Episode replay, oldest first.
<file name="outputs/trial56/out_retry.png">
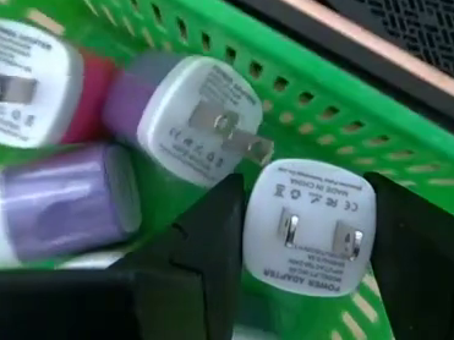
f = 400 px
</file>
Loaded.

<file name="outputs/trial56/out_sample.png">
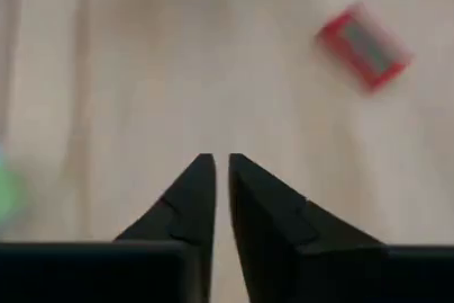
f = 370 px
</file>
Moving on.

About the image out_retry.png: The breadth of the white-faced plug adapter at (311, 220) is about 0.029 meters.
